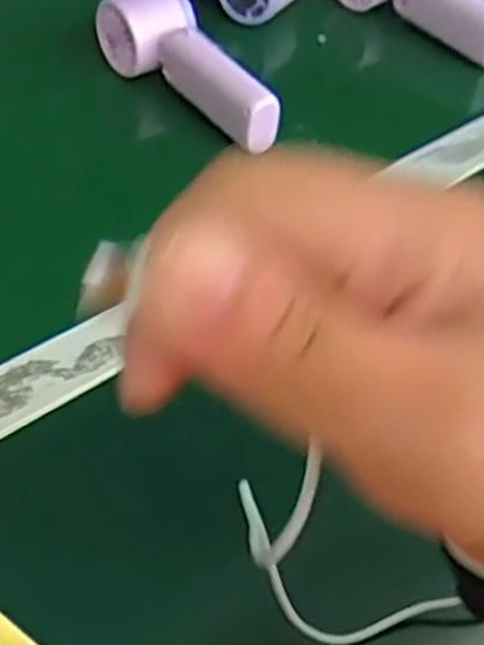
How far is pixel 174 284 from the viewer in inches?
5.16

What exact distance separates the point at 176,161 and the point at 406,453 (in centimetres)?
56.6

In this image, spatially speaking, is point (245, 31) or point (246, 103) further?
point (245, 31)

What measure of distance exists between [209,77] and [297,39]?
0.22 meters

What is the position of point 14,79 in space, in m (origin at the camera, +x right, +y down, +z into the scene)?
(-0.182, -0.193, 0.708)

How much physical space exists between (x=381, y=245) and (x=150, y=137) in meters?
0.56

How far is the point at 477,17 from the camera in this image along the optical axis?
0.71 meters

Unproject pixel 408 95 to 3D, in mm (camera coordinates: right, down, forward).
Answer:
(146, -197, 770)

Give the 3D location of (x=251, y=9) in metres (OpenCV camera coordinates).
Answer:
(0.008, -0.256, 0.733)

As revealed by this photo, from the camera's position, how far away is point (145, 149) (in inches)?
26.92

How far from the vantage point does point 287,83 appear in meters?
0.80

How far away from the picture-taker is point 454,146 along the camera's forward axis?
24.83 inches

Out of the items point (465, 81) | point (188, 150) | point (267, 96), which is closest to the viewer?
point (267, 96)

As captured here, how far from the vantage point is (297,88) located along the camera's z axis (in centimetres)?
79.9

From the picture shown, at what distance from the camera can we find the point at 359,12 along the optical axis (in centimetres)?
77.8

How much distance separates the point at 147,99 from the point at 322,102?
0.638 feet

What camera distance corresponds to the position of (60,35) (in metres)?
0.69

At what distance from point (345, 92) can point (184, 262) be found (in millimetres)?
695

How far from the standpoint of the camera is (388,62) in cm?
77.6

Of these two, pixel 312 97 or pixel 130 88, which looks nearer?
pixel 130 88

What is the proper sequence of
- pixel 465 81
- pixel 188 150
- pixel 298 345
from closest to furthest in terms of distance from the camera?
pixel 298 345
pixel 188 150
pixel 465 81

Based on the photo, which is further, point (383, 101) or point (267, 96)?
point (383, 101)

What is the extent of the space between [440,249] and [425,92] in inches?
25.93
